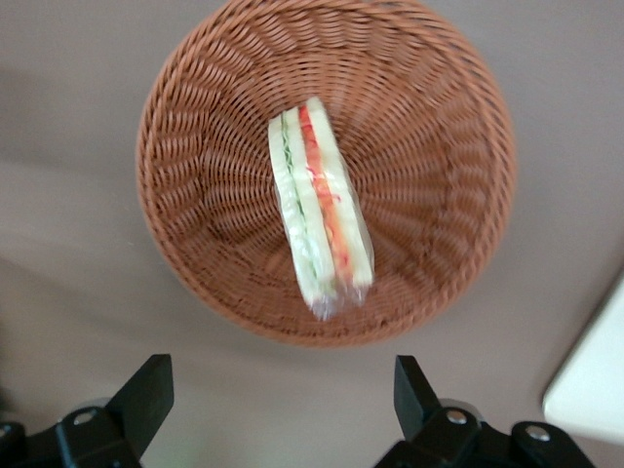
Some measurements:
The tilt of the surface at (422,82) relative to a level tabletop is 60 deg.
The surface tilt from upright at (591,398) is 89 deg.
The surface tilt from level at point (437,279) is 59 deg.
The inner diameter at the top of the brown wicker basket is 27.9 centimetres.
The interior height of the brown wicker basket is 4.7 centimetres.
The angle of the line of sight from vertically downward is 24 deg.
